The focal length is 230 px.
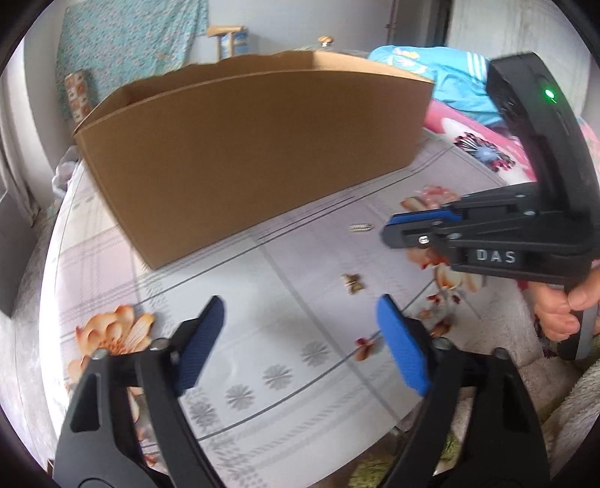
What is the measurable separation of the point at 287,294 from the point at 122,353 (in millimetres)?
121

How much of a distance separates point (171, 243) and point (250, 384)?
0.11 m

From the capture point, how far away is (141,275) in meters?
0.14

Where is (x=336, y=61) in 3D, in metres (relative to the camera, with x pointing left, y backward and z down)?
(-0.051, -0.263, -0.262)

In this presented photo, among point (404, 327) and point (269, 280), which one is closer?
point (404, 327)

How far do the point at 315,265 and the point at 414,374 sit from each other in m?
0.10

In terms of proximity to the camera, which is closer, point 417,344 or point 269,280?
point 417,344

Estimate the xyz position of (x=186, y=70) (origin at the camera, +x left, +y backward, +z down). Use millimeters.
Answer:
(151, -214, -221)

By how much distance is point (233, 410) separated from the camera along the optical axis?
3.70 inches

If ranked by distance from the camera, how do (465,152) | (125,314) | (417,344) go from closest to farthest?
(417,344) < (125,314) < (465,152)

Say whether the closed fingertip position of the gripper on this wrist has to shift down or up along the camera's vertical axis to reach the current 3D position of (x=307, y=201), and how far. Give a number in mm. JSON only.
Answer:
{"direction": "up", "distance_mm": 68}

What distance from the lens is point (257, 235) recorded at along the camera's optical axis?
175 mm

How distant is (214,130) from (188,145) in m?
0.02

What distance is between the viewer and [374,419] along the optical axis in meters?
0.09

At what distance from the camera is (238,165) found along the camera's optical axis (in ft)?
0.44

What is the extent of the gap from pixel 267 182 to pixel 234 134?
0.05 meters

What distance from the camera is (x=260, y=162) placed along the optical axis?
5.60 inches

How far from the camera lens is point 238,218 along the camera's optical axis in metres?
0.17

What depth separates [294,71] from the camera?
10.5cm

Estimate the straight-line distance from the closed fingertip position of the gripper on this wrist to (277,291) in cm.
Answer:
2.1

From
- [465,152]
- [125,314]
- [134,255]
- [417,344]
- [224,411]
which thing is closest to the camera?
[417,344]

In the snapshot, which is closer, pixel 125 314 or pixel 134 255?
pixel 125 314

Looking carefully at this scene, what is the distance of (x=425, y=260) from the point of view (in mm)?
166

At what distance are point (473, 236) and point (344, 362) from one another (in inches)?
3.99

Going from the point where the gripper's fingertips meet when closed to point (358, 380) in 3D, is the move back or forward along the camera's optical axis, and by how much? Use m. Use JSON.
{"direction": "back", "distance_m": 0.022}

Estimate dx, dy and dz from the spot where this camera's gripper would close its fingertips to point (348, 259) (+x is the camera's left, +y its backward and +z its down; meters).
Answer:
(-0.034, -0.034, -0.020)

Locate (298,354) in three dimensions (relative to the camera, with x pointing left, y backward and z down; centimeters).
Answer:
(0.2, -11.9, 6.5)
